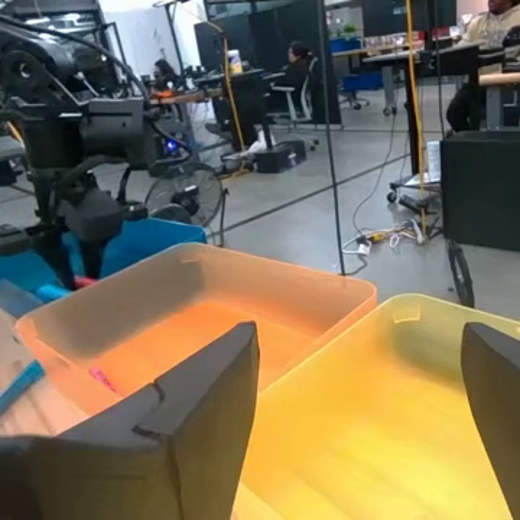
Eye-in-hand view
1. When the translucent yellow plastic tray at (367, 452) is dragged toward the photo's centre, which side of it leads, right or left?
left
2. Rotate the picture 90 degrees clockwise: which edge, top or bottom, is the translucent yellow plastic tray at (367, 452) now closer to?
bottom
